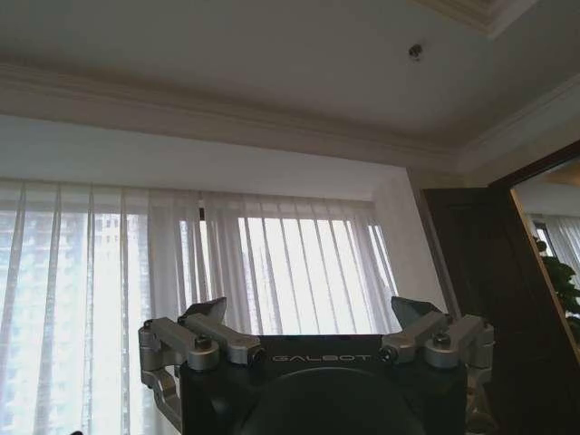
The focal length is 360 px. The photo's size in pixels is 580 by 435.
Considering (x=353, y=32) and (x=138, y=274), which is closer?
(x=353, y=32)

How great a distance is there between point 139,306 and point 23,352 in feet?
2.048

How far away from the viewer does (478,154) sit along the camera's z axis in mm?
2925

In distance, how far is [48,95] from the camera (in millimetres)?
1640

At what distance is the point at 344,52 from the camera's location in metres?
1.821

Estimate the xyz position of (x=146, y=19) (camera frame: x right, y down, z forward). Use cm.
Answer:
(-60.8, -84.1, 148.1)

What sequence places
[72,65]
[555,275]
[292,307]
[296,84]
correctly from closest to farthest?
[72,65]
[296,84]
[292,307]
[555,275]

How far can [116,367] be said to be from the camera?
211.4 centimetres

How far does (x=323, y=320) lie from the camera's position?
2905mm

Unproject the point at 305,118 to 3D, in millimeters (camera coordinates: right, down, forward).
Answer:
(90, -668, 2323)

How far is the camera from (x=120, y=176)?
2.270 meters

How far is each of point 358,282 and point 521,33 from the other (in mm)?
2139

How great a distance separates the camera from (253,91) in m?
2.011

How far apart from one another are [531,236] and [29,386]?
11.041 feet

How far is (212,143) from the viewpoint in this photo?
2.008m

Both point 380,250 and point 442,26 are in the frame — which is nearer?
point 442,26

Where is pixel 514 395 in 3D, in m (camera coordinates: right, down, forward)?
(1.337, 1.052, 2.132)

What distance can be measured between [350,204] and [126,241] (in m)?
2.058

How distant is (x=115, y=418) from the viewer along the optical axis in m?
2.023

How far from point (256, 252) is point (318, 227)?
2.186ft

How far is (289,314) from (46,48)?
2.203 m

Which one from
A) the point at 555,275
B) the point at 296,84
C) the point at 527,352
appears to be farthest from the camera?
the point at 555,275

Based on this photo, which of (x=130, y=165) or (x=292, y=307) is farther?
(x=292, y=307)
